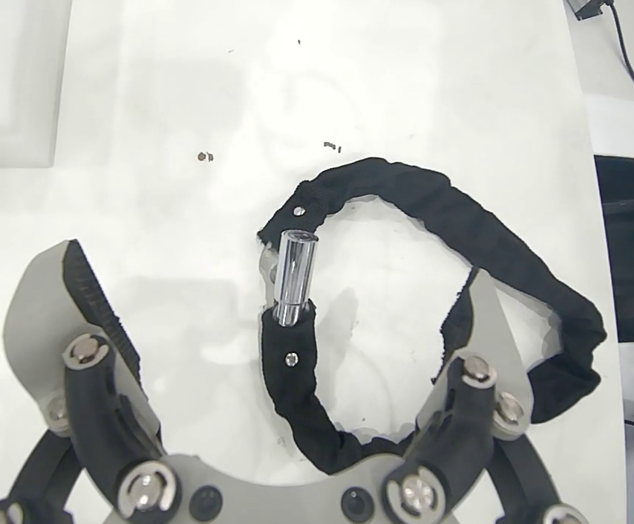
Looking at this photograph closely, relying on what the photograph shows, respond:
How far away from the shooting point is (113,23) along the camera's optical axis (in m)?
0.209

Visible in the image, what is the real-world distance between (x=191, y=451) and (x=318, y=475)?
0.072 m

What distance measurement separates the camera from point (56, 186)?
0.620 ft

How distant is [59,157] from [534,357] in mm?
325

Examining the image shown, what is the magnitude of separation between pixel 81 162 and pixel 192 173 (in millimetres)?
65

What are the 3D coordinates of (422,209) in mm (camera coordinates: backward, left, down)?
(-223, -65, -32)

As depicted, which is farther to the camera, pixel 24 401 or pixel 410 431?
pixel 410 431

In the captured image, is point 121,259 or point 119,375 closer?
point 119,375

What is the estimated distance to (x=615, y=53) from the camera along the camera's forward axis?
1168 millimetres

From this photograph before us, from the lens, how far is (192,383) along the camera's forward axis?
193 mm

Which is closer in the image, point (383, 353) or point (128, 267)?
point (128, 267)

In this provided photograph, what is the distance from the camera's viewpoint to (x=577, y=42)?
113.1 centimetres

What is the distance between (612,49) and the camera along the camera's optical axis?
3.828 ft

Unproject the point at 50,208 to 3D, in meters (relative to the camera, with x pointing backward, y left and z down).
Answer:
(-0.187, 0.152, -0.030)

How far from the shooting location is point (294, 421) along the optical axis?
0.182 meters

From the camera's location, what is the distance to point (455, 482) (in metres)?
0.069

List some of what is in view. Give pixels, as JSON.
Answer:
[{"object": "chain lock", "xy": [295, 391]}]

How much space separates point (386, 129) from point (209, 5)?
14.6 cm
